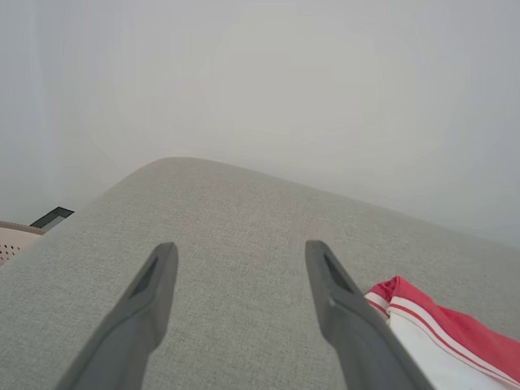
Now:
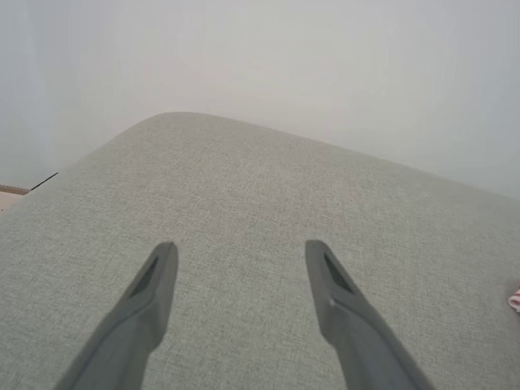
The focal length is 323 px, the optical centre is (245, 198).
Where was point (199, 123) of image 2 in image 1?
[197, 170]
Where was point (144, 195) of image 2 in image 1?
[145, 243]
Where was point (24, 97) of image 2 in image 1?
[31, 137]
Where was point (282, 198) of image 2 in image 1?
[272, 246]
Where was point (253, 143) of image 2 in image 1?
[246, 191]
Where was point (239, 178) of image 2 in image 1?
[233, 226]
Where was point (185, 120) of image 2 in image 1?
[184, 167]
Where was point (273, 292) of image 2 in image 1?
[261, 340]
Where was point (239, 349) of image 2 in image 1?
out of view
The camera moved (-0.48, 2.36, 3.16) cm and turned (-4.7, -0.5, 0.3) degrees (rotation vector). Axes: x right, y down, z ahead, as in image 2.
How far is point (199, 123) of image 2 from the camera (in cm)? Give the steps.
Match in image 1: (197, 170)
Lens distortion: small
With the camera's turn undone = (197, 170) rotated by (4.7, 0.5, -0.3) degrees = (199, 143)
Parallax in y = 143 - 123 = 20 px
Pixels from centre = 143 - 198 = -55 px
Depth = (focal length × move down - pixels from centre × move ahead) / parallax = (323 × 2.36 - (-55) × 3.16) / 20 = (762.28 - (-173.8)) / 20 = 936.08 / 20 = 46.8 cm
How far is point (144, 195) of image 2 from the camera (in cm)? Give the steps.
Match in image 1: (145, 243)
Lens distortion: small
With the camera's turn undone = (145, 243) rotated by (4.7, 0.5, -0.3) degrees = (149, 217)
Parallax in y = 217 - 195 = 22 px
Pixels from centre = 217 - 198 = 19 px
Depth = (focal length × move down - pixels from centre × move ahead) / parallax = (323 × 2.36 - 19 × 3.16) / 22 = (762.28 - 60.04) / 22 = 702.24 / 22 = 31.9 cm
